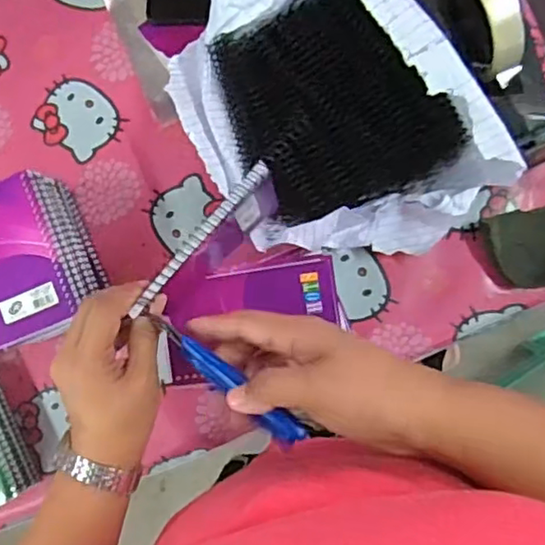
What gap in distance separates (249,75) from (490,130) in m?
0.195

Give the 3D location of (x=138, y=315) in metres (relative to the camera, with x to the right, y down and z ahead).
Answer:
(-0.090, 0.028, 0.393)

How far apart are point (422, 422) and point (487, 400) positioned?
34 millimetres

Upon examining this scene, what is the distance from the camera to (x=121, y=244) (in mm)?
598

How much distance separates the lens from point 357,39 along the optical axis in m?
0.533

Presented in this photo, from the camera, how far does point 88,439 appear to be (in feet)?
1.257

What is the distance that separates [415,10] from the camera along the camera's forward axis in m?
0.471

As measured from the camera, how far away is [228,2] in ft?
1.669

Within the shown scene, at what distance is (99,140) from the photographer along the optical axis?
60.2 cm

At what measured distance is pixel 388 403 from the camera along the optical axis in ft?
1.085

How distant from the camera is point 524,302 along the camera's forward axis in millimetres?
569

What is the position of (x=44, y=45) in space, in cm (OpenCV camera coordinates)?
(-23.5, -23.1, 61.0)

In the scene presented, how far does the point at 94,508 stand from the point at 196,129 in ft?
1.006

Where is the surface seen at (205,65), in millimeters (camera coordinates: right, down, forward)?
(-60, -173, 518)

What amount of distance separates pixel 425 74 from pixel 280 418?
27.1 centimetres

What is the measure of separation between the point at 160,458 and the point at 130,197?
26.0cm

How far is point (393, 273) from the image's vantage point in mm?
587
